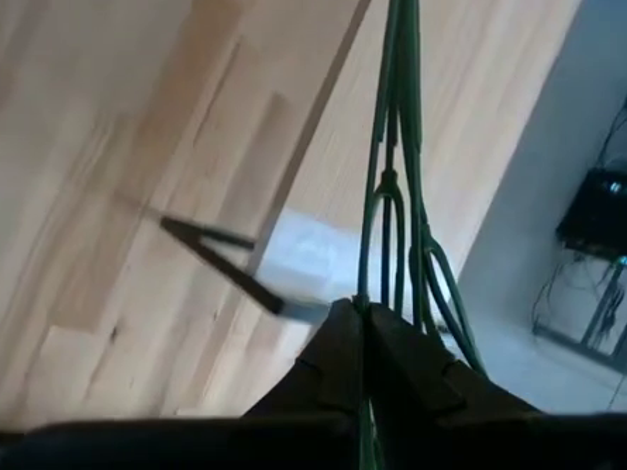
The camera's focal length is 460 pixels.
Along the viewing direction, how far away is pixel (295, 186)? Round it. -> approx. 26 centimeters
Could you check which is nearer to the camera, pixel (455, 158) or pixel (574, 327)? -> pixel (455, 158)
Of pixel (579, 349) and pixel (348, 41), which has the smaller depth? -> pixel (348, 41)
